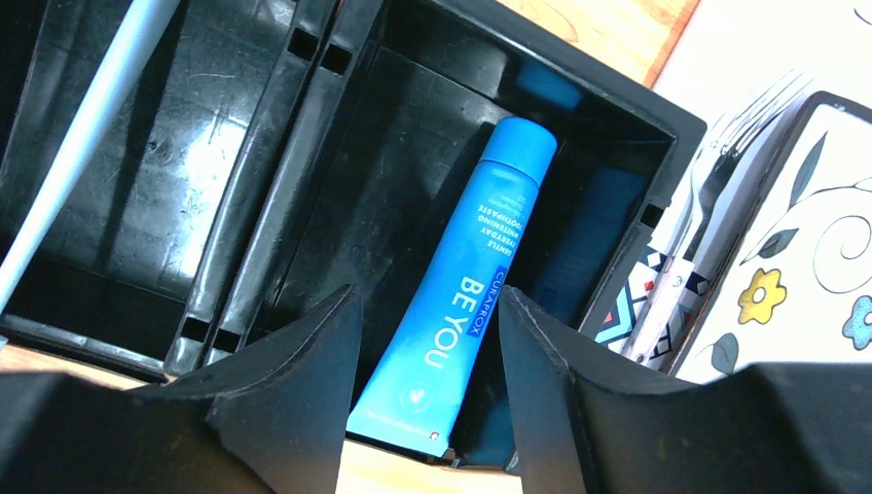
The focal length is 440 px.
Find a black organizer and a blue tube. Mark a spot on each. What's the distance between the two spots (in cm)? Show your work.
Black organizer: at (274, 180), depth: about 12.5 cm
Blue tube: at (404, 414), depth: about 18.6 cm
Offset in the image plane: about 9.6 cm
Depth offset = 18.6 - 12.5 = 6.1 cm
Total distance = sqrt(offset in the image plane^2 + depth offset^2) = sqrt(9.6^2 + 6.1^2) = 11.4 cm
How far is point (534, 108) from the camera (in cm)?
18.7
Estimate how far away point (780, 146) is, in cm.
21.6
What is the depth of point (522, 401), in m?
0.111
